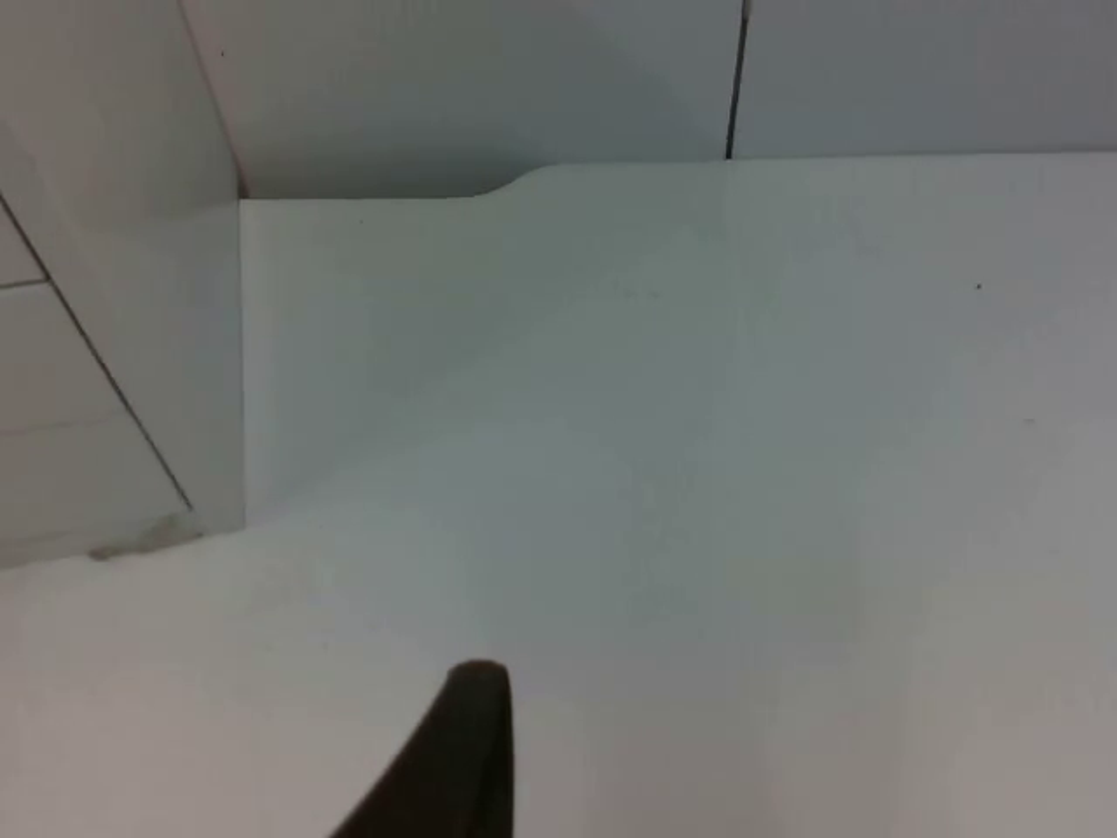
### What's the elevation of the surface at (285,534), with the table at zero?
approximately 0 millimeters

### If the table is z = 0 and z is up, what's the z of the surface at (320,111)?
approximately 50 millimeters

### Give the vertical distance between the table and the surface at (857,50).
approximately 75 millimeters

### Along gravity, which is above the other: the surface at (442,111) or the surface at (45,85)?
the surface at (45,85)

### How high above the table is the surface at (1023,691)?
approximately 0 millimeters

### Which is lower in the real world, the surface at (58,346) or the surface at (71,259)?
the surface at (58,346)

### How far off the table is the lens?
approximately 432 millimeters

